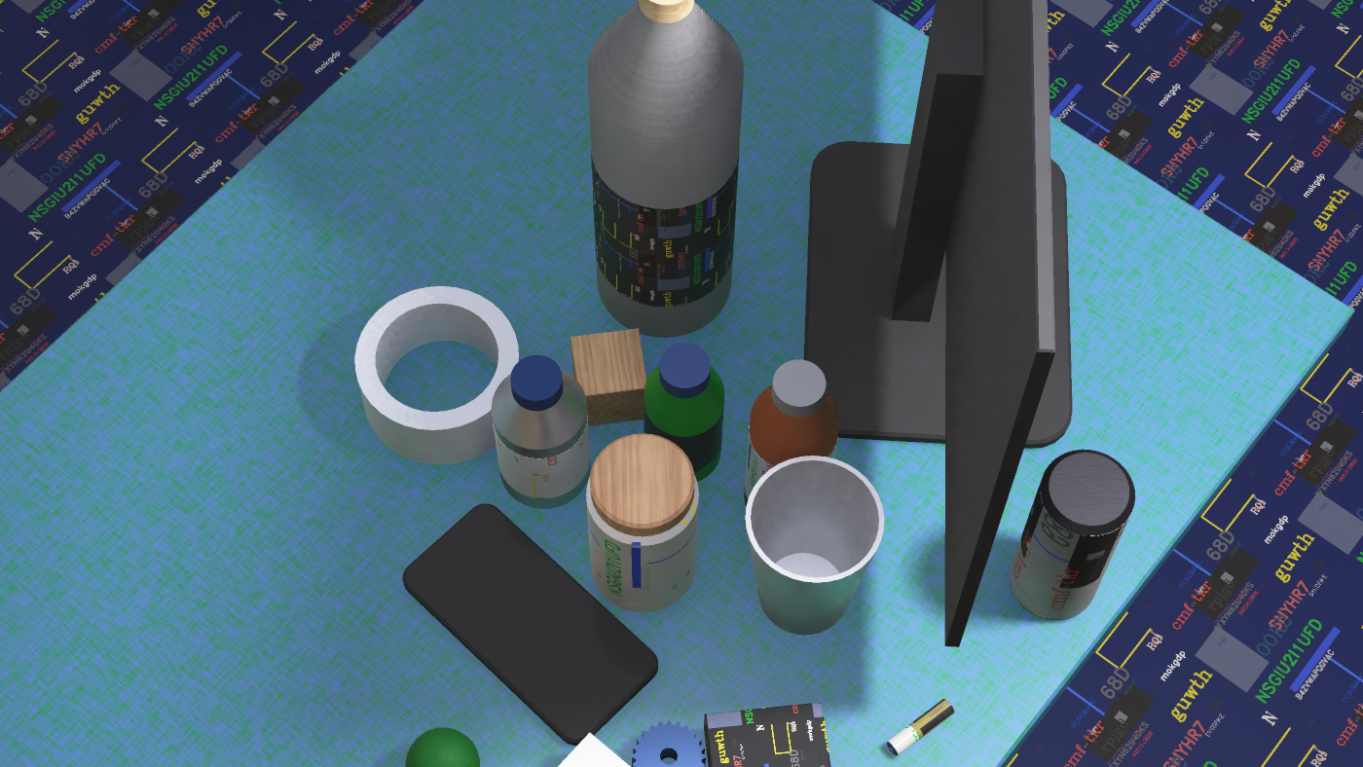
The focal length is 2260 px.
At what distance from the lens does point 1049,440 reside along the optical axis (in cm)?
141.5

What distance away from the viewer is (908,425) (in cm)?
141.7

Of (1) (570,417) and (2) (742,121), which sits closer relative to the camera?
(1) (570,417)

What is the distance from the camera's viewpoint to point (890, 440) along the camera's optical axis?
1421 millimetres

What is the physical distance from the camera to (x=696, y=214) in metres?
1.332

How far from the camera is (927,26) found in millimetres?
2588

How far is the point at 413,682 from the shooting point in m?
1.346

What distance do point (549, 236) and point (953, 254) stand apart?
0.293m

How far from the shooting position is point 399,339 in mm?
1428

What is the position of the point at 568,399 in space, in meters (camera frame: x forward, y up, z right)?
(1.323, -0.009, -0.066)

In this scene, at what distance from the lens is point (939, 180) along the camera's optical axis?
1.306 m

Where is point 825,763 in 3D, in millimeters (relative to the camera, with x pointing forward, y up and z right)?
(1298, -218, 82)

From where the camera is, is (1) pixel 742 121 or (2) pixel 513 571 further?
(1) pixel 742 121

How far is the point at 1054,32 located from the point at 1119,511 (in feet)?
4.672

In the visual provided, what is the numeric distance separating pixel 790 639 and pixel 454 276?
33.0 cm

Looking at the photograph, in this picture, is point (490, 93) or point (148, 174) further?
point (148, 174)

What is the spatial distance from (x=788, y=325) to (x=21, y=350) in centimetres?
119.4
